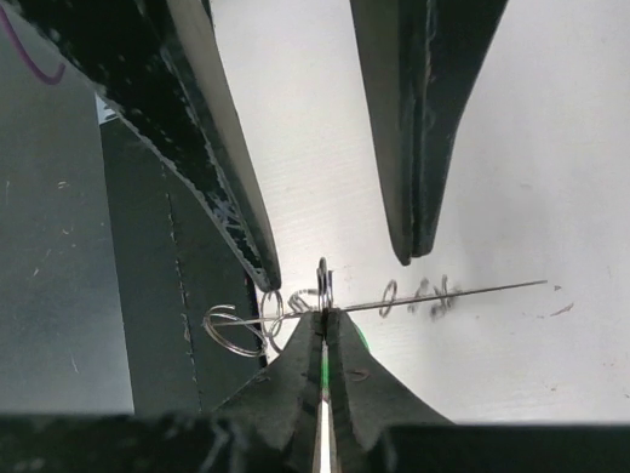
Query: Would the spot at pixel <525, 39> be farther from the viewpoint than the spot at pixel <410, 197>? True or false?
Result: True
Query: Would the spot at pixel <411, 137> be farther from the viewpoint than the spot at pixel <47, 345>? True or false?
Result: False
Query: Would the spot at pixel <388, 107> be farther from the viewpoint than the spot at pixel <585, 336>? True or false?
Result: False
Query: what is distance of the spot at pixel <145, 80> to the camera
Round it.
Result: Maybe 0.08m.
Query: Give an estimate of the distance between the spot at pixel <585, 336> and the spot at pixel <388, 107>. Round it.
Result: Around 0.33m.
